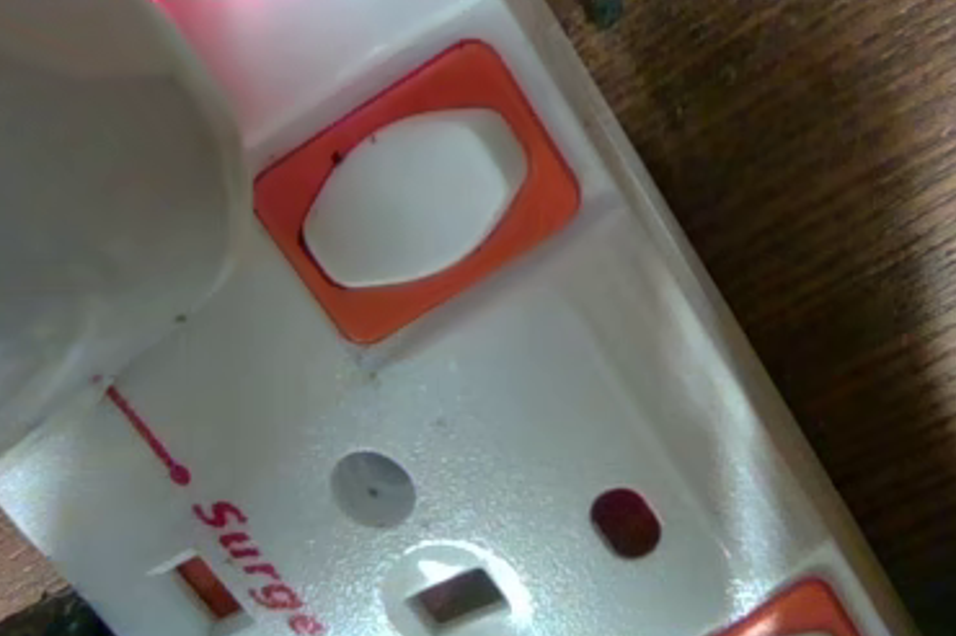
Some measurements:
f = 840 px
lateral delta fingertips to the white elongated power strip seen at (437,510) Left 11 mm.
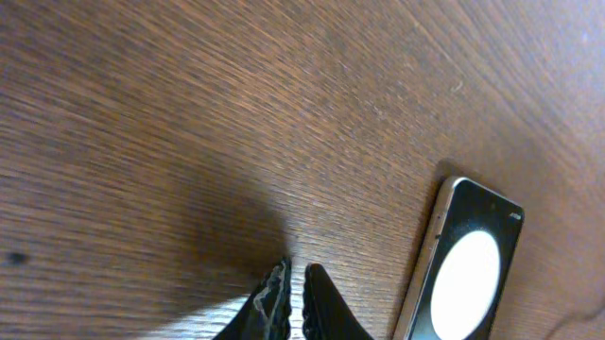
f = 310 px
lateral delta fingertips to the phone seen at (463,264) Right 77 mm.
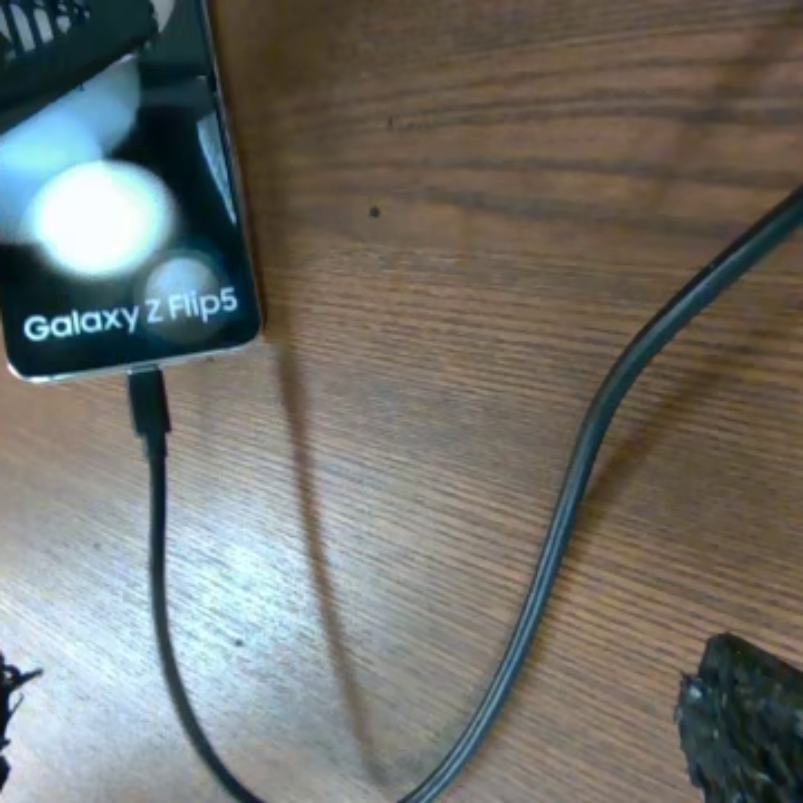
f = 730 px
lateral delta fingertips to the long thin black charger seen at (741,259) Right 72 mm.
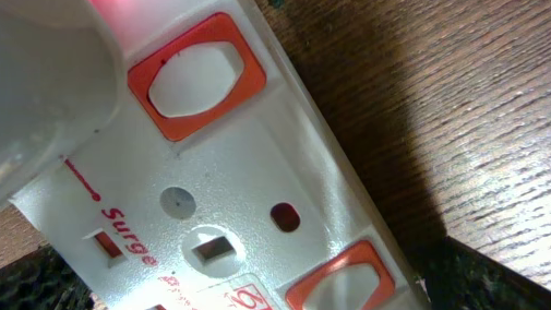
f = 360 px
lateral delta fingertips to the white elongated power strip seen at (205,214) Left 11 mm.
